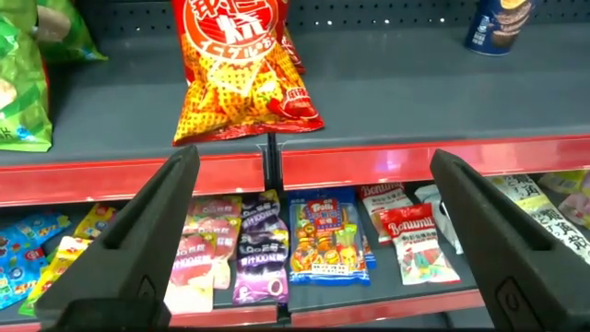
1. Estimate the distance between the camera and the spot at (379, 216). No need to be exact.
70 cm
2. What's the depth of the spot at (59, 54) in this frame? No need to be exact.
40 cm
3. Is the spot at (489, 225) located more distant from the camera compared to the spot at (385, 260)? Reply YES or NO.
NO
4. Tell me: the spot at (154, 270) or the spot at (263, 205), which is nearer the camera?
the spot at (154, 270)
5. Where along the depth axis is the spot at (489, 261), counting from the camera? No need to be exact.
9 cm
